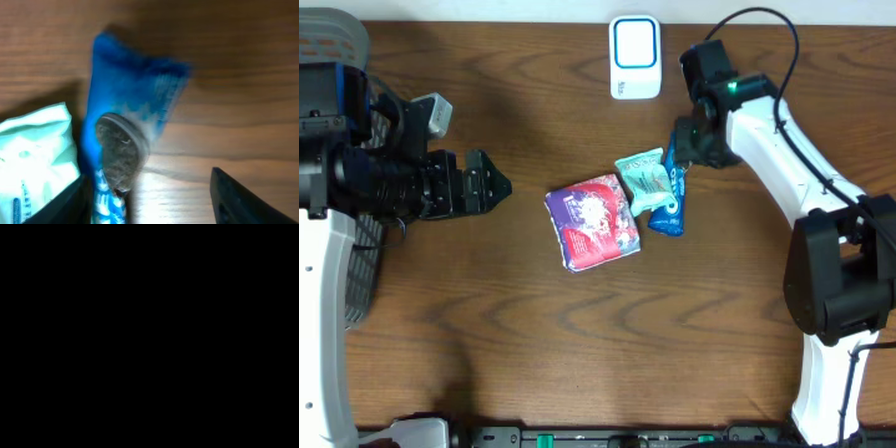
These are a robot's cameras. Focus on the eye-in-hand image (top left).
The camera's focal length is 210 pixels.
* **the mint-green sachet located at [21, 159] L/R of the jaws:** Left.
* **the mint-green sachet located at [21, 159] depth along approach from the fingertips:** 0.031 meters.
